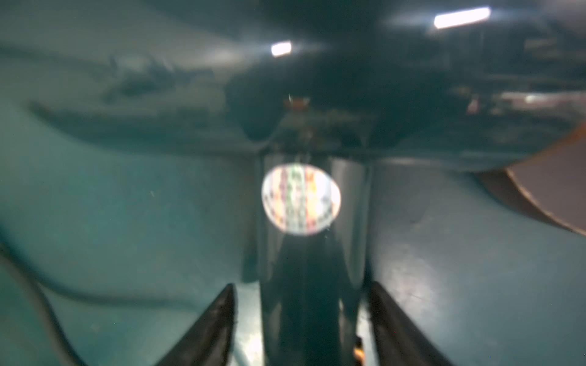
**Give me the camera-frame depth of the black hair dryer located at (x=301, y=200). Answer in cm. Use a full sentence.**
By my estimate, the black hair dryer located at (x=301, y=200) is 4.9 centimeters from the camera.

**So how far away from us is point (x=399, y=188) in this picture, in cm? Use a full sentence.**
In this image, the depth of point (x=399, y=188) is roughly 9.7 centimeters.

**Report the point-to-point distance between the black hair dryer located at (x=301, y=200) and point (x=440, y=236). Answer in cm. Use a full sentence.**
The direct distance between the black hair dryer located at (x=301, y=200) and point (x=440, y=236) works out to 8.4 centimeters.

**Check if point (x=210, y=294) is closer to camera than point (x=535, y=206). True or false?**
False.

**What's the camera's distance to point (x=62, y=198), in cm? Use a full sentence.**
The z-distance from the camera to point (x=62, y=198) is 11.6 centimeters.

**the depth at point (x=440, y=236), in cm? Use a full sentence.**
From where the picture was taken, point (x=440, y=236) is about 9.7 centimeters away.

